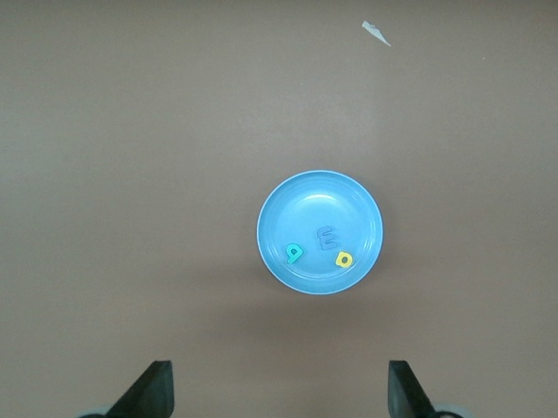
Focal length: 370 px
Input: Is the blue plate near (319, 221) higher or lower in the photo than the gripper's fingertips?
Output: The blue plate near (319, 221) is higher in the photo.
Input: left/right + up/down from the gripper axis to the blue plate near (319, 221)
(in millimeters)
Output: You'd go 33 mm right and 40 mm up.
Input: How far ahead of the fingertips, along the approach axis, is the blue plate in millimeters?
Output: Around 430 mm to go.
